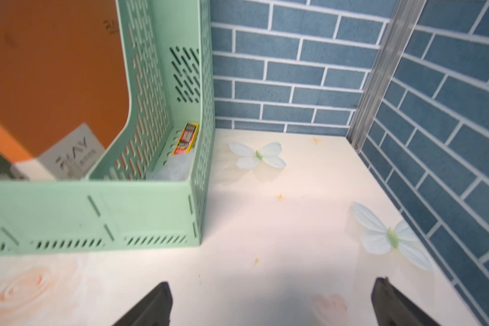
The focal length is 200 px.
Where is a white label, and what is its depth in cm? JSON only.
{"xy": [71, 156], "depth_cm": 19.2}
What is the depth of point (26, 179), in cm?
16.9
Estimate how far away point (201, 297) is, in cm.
19.5
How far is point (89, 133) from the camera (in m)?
0.213
